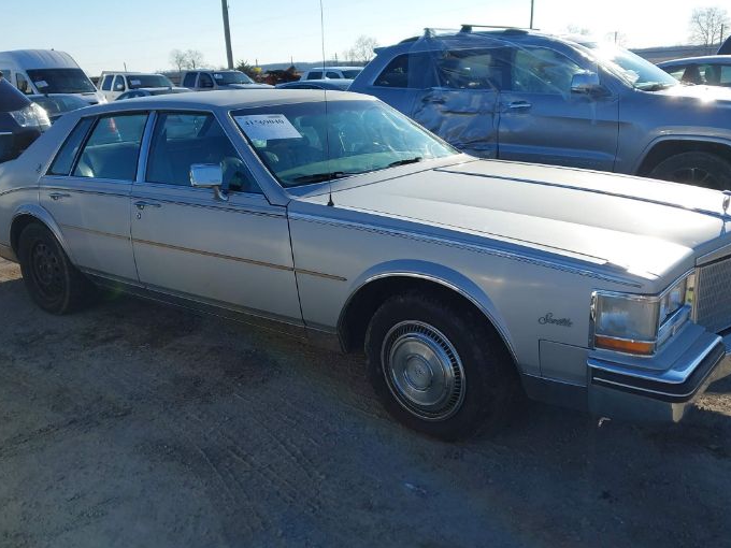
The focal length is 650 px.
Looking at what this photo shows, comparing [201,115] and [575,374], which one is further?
[201,115]

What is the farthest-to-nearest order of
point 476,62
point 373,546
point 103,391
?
1. point 476,62
2. point 103,391
3. point 373,546

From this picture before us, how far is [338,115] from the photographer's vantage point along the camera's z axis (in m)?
4.09

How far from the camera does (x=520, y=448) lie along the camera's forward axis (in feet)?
10.0

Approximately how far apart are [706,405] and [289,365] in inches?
91.3

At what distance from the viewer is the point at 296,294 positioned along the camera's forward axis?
3.35 m

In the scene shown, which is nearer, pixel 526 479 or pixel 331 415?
pixel 526 479

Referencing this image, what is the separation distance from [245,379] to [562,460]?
1840 mm

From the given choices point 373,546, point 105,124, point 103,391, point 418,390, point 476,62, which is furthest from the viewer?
point 476,62

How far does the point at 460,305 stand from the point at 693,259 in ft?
3.18

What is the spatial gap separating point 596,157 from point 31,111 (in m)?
6.17

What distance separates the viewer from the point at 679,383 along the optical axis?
2362mm

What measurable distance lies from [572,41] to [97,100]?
13.5 m

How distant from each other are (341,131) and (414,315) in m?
1.55

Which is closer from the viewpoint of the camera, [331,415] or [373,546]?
[373,546]

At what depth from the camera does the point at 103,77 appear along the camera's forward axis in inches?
864

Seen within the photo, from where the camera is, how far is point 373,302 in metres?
3.24

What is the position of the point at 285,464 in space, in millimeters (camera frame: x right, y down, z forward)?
(-365, 870, 3000)

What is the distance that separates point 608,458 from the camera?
294 centimetres

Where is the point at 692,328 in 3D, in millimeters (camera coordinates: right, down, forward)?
(1365, 226, 2684)

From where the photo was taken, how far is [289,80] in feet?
84.7

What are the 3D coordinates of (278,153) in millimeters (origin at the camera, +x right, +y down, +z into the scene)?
(-484, -677, 3619)

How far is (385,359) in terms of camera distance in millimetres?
3129
